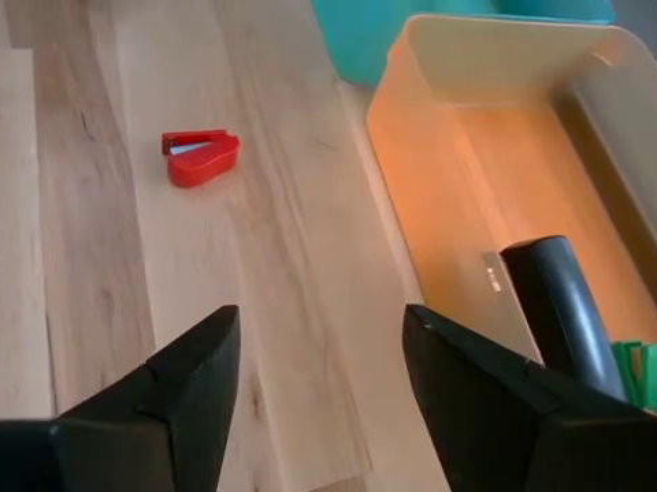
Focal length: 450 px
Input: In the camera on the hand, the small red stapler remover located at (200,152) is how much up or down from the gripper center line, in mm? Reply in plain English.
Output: Looking through the wrist camera, the vertical separation between the gripper's forward line and the small red stapler remover located at (200,152) is 21 millimeters up.
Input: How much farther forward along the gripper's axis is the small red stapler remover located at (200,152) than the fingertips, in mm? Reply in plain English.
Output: Depth-wise, along the approach, the small red stapler remover located at (200,152) lies in front of the fingers by 132 millimeters.
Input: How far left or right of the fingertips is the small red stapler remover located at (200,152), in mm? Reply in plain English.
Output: To line the gripper up with the small red stapler remover located at (200,152), it needs to move 53 millimeters to the left.
